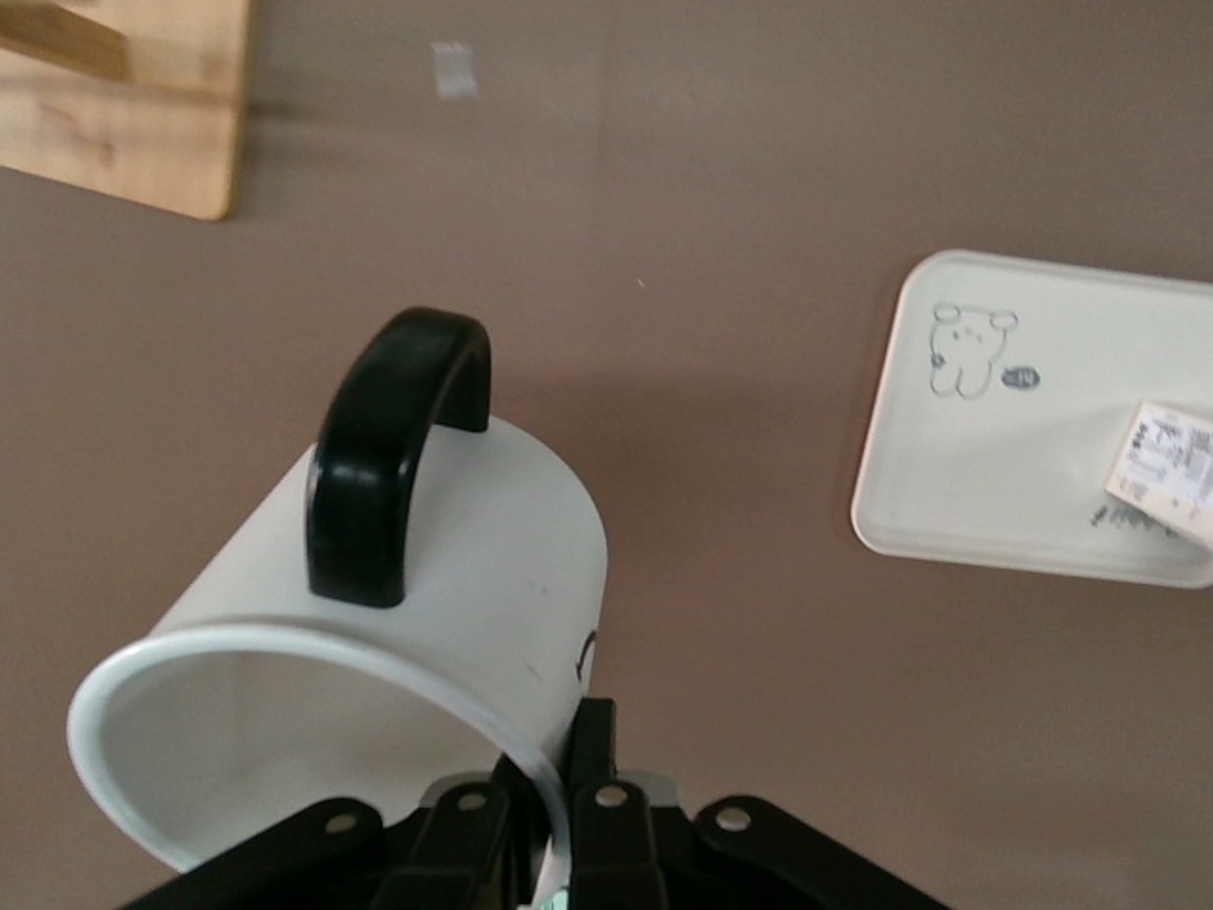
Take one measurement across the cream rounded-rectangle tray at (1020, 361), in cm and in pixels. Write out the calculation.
Physical size ≈ 22.4 cm
Edges: (1029, 568), (1064, 265)
Size in pixels = sqrt((1064 - 1029)^2 + (568 - 265)^2) = 305 px
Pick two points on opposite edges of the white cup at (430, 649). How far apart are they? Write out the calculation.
Physical size ≈ 8.4 cm
Edges: (147, 633), (590, 659)
Size in pixels = sqrt((590 - 147)^2 + (659 - 633)^2) = 444 px
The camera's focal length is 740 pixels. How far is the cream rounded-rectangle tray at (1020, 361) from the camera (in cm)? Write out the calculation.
Depth = focal length * physical size / size in pixels = 740 * 22.4 / 305 = 54.3 cm
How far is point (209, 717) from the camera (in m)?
0.169
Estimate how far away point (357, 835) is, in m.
0.107
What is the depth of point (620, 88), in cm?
46.0
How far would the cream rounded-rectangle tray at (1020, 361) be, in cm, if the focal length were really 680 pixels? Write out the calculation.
Depth = focal length * physical size / size in pixels = 680 * 22.4 / 305 = 49.9 cm
